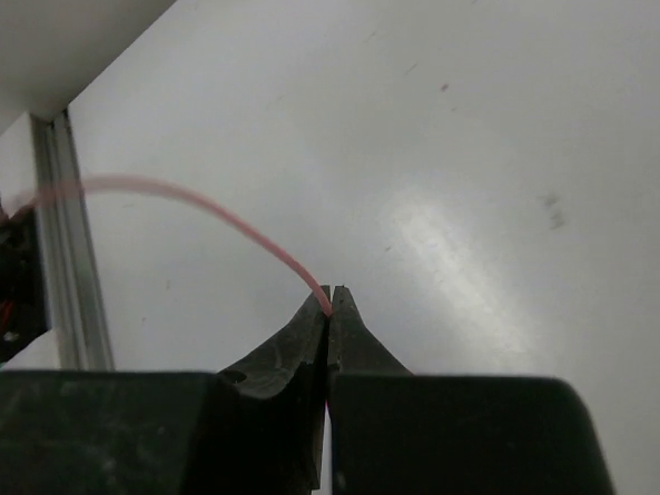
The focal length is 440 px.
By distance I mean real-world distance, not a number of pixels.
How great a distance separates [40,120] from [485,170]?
692 millimetres

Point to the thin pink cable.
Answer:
(207, 205)

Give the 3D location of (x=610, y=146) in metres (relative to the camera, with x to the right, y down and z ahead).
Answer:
(0.179, -0.065, 0.268)

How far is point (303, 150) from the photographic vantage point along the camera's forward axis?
0.39 m

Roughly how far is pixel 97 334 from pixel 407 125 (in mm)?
370

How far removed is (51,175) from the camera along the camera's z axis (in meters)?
0.62

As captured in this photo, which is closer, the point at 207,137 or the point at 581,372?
the point at 581,372

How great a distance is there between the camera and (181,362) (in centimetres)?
38.3

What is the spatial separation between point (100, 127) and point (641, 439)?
0.64 meters

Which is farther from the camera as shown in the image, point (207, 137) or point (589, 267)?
point (207, 137)

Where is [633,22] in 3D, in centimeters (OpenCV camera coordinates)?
(20.8, -15.4, 28.5)

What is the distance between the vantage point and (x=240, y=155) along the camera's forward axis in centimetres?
43.1

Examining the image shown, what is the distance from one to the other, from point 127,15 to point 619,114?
25.50 inches

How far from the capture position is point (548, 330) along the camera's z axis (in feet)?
0.83

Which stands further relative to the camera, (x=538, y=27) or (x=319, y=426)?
(x=538, y=27)

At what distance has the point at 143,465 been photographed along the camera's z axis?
1.20 inches

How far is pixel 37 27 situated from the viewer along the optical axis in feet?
1.97

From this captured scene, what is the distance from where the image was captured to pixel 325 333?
0.335ft
